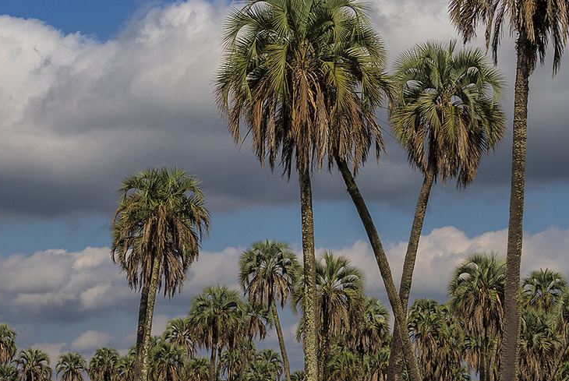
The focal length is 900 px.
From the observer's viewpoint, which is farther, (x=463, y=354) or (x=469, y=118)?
(x=463, y=354)

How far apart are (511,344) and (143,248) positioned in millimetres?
22234

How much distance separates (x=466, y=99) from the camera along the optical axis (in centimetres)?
3025

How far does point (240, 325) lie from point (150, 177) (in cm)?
2373

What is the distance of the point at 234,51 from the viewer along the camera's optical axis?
89.2 ft

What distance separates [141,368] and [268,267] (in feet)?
43.0

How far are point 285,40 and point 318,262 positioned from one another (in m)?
27.3

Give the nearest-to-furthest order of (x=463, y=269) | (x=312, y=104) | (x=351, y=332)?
(x=312, y=104) → (x=463, y=269) → (x=351, y=332)

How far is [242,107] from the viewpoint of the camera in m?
27.0

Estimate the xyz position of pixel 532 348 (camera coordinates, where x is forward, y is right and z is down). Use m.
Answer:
(64.58, 18.19, 11.58)

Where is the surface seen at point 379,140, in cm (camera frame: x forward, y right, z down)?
(2779, 294, -154)

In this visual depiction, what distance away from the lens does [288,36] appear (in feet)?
88.3

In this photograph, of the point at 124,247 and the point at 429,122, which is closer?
the point at 429,122

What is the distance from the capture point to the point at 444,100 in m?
30.2

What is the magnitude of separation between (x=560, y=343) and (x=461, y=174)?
40.0m

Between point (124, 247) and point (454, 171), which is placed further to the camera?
point (124, 247)

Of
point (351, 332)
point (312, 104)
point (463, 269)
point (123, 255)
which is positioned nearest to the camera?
point (312, 104)

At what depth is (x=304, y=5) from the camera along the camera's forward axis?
26842mm

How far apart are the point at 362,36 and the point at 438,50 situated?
3.95m

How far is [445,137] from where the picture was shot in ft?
97.4

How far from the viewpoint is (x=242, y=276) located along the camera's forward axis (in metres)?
54.8

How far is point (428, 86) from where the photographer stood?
3068 centimetres

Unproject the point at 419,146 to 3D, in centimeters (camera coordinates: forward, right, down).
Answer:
(3015, 456, -147)
